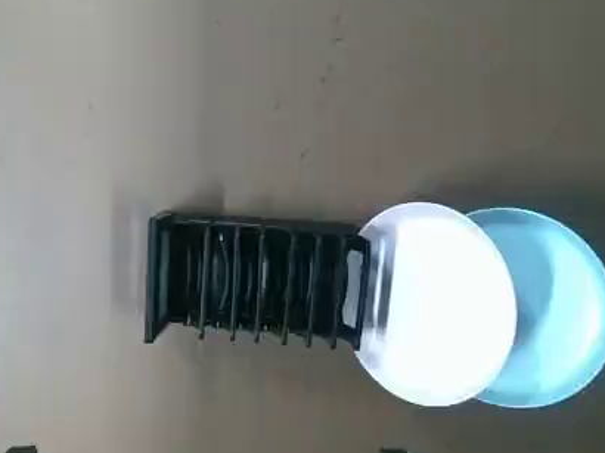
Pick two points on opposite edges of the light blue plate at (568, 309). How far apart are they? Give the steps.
True size ≈ 16.9 cm
Opposite edges: (540, 214), (551, 403)
Size in pixels = sqrt((551 - 540)^2 + (403 - 214)^2) = 189 px
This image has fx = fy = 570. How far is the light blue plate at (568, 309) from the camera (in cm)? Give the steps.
Depth = focal length * true size / size in pixels = 570 * 16.9 / 189 = 51.0 cm
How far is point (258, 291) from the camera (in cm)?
57.4
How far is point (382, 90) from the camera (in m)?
0.573
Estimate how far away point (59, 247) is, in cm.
61.3
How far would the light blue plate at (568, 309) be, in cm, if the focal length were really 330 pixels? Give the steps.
Depth = focal length * true size / size in pixels = 330 * 16.9 / 189 = 29.5 cm
